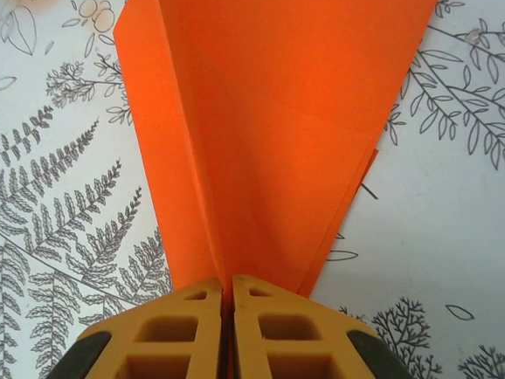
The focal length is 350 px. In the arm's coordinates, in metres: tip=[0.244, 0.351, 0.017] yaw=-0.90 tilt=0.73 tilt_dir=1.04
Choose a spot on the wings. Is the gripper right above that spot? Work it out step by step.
Wings: pixel (295, 108)
Going straight down, the gripper lands at: (232, 292)
Offset right in the image ≈ 0.021 m
Offset up in the image ≈ 0.051 m
Image right, in the arm's axes = (cos(yaw), sin(yaw)) = (cos(-0.90), sin(-0.90)) = (0.622, -0.783)
Image up, in the arm's axes = (-sin(yaw), cos(yaw)) = (0.783, 0.622)
Move = offset right × image right + offset up × image up = 0.021 × (0.622, -0.783) + 0.051 × (0.783, 0.622) = (0.053, 0.015) m
New position = tip + move = (0.244, 0.351) + (0.053, 0.015) = (0.297, 0.366) m
Length of the move = √(0.053² + 0.015²) = 0.055 m
Lined up (within 0.02 m)? 0.055 ≥ 0.02, so no
